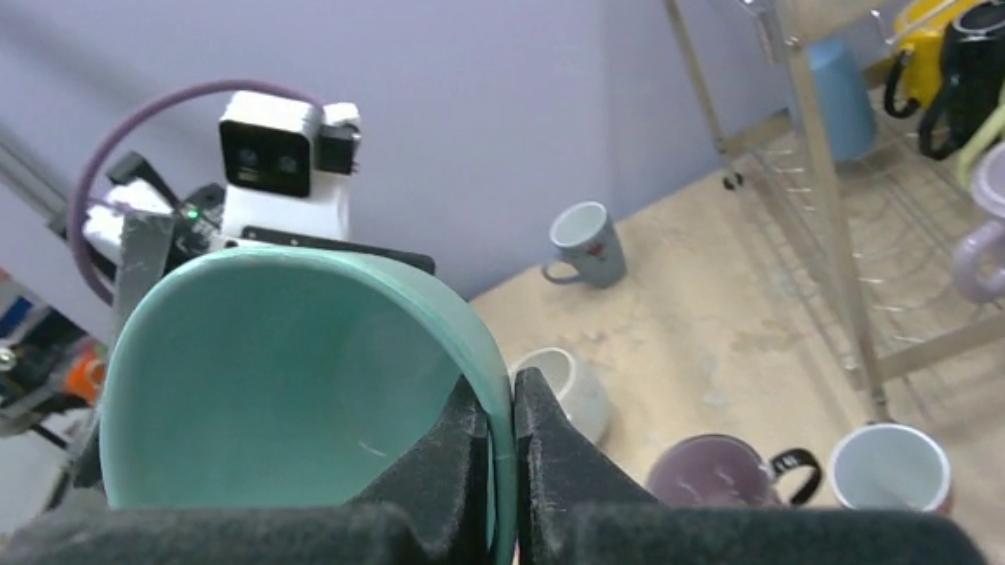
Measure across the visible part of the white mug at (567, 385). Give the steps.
Physical size ≈ 9.9 cm
Opposite edges: (530, 354), (609, 419)
Size in the image = sqrt((609 - 530)^2 + (419 - 354)^2) = 102 px
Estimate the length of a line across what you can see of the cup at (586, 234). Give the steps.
Physical size ≈ 9.5 cm
Opposite edges: (582, 282), (589, 203)
Size in the image = sqrt((589 - 582)^2 + (282 - 203)^2) = 79 px
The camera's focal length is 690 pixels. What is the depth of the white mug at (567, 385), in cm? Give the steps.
Depth = focal length * physical size / size in the image = 690 * 9.9 / 102 = 67.0 cm
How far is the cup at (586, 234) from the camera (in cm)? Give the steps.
Depth = focal length * physical size / size in the image = 690 * 9.5 / 79 = 83.0 cm
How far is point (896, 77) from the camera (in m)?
0.649
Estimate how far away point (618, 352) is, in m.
0.740
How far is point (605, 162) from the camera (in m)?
0.883
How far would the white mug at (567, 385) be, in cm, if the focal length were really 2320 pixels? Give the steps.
Depth = focal length * physical size / size in the image = 2320 * 9.9 / 102 = 225.2 cm
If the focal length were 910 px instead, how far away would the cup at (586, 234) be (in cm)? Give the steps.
Depth = focal length * physical size / size in the image = 910 * 9.5 / 79 = 109.4 cm
